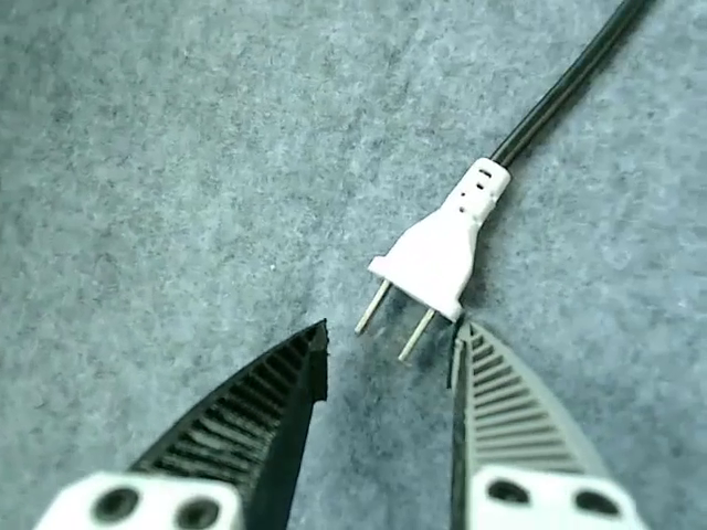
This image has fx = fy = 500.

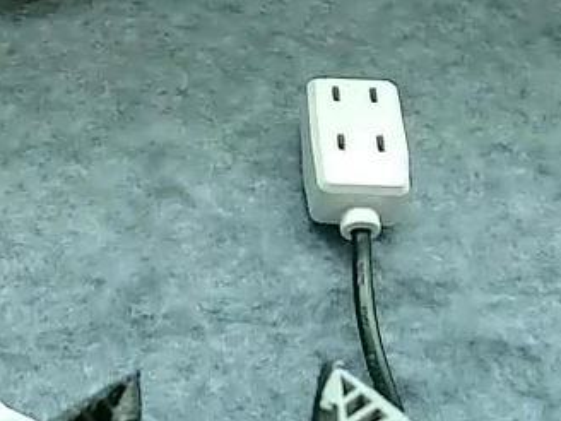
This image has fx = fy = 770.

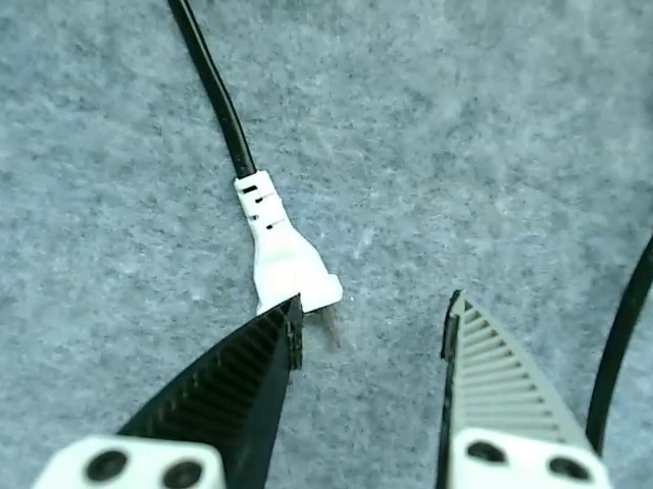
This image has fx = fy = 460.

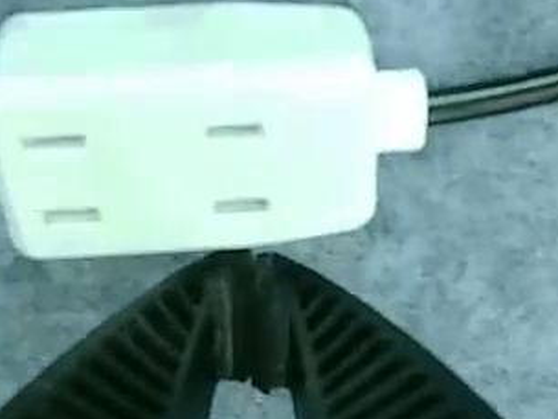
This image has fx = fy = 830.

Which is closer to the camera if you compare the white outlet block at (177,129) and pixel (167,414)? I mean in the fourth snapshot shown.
Pixel (167,414)

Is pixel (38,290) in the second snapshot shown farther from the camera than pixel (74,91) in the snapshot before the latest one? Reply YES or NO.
YES

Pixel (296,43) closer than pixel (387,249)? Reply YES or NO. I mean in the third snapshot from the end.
NO

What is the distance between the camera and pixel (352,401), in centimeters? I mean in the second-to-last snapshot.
14.2 cm

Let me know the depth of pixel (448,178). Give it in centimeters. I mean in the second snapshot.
26.9 cm

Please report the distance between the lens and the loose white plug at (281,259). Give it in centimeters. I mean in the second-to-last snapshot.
12.7 cm

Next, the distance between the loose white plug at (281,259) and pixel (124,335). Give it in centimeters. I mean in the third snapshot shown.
5.1 cm

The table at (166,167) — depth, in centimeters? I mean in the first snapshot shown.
14.9 cm

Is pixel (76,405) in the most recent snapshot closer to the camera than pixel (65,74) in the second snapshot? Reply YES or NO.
YES

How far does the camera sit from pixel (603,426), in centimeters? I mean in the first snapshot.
11.6 cm

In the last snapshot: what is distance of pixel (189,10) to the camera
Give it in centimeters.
12.5 cm

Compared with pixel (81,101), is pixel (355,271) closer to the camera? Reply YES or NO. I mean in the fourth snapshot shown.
NO

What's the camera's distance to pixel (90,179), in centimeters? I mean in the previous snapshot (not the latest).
12.3 cm

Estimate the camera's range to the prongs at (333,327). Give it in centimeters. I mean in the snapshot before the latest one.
13.6 cm

